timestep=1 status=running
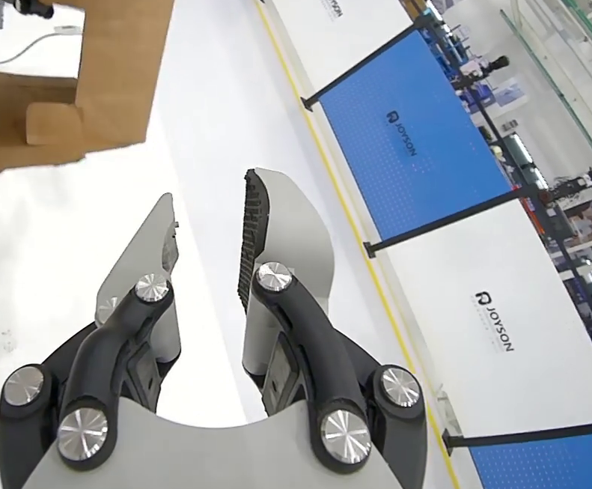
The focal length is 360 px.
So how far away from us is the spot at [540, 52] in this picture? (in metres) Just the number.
4.18
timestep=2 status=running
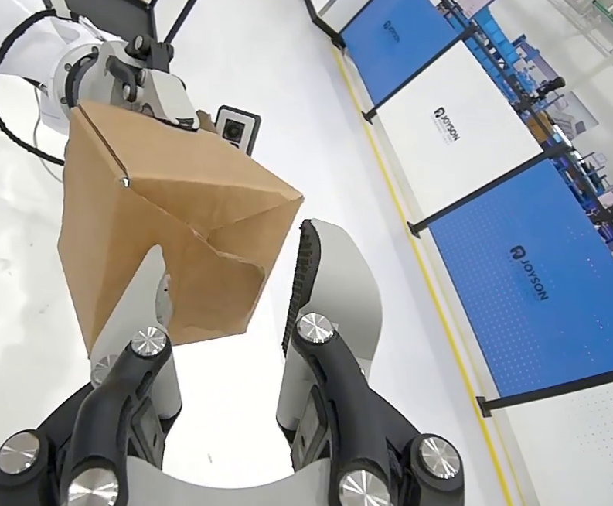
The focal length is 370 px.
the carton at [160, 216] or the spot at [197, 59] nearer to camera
carton at [160, 216]
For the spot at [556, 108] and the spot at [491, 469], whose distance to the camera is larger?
spot at [556, 108]
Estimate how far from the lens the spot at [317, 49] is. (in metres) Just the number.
3.49
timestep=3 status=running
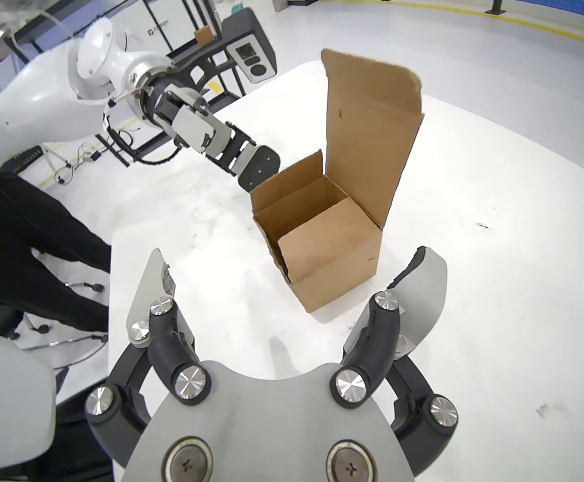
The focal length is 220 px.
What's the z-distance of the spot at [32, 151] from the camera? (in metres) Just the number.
2.36
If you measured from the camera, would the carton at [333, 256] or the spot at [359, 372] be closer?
spot at [359, 372]
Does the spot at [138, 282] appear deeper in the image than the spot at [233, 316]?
Yes
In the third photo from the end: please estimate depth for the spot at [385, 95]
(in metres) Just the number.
2.71
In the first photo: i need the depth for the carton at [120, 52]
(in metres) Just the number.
0.14
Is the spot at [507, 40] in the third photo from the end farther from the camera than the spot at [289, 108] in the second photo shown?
Yes
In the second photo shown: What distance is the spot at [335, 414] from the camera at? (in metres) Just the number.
0.07
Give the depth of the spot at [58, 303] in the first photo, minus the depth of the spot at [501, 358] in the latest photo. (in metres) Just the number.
0.26
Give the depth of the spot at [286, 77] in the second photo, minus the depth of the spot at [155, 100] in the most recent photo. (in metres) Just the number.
2.47
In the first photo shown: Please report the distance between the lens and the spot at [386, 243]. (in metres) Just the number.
2.88
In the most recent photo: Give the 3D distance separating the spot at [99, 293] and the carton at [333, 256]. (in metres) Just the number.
1.49
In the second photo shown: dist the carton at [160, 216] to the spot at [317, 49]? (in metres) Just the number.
3.86
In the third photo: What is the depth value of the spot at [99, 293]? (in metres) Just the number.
1.20
